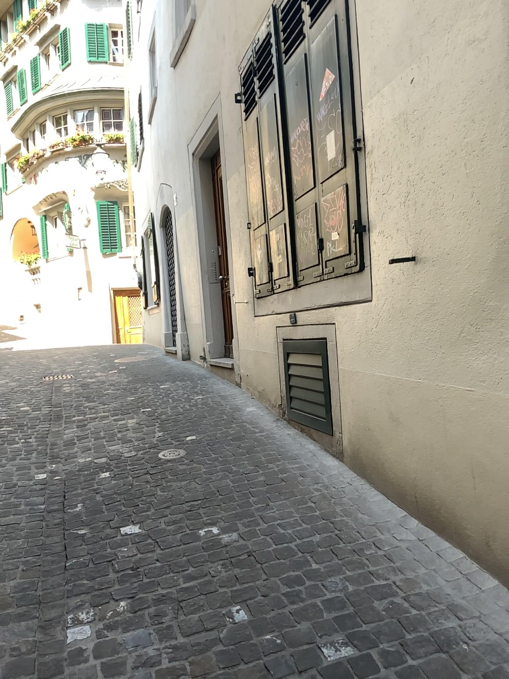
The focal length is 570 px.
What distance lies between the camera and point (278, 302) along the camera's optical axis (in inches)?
175

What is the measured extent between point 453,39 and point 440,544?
6.82 ft

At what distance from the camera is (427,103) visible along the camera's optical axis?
7.70ft

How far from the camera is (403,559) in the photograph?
2.40 m

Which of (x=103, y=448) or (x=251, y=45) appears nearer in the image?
(x=103, y=448)

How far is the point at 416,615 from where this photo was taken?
2.05 meters

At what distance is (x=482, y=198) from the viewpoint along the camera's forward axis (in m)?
2.07

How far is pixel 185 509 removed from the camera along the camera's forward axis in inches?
119

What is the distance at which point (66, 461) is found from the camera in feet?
12.8

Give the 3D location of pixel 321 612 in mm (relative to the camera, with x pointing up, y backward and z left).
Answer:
(-1018, -2096, -242)

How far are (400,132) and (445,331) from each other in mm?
930

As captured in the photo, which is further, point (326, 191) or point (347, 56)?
point (326, 191)

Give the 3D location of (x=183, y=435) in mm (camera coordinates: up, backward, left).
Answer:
(-750, -4355, 559)

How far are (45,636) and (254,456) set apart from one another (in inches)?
74.4

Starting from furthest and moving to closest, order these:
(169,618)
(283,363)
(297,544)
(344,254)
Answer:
(283,363) → (344,254) → (297,544) → (169,618)

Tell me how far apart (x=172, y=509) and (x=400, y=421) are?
129cm

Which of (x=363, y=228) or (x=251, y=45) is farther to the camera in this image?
(x=251, y=45)

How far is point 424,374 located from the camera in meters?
2.56

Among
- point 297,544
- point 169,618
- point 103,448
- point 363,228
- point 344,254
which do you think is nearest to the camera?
point 169,618

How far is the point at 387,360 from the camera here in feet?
9.45

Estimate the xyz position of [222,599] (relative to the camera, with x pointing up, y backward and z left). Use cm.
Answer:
(-103, -222, 13)

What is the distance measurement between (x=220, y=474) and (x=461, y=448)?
1.61m

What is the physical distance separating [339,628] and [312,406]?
2049 mm
